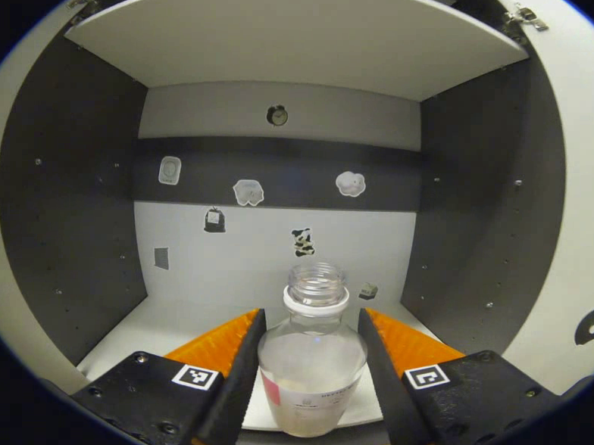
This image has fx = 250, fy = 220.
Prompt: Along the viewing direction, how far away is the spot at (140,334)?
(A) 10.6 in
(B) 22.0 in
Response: (A) 10.6 in

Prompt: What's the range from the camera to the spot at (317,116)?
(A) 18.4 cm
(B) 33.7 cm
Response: (B) 33.7 cm

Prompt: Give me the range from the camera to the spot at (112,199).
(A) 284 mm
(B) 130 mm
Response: (A) 284 mm

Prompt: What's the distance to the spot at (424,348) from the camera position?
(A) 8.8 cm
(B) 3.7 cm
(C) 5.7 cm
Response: (A) 8.8 cm

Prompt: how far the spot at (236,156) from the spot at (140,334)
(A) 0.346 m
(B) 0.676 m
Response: (A) 0.346 m

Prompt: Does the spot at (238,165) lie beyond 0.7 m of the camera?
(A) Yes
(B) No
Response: (B) No

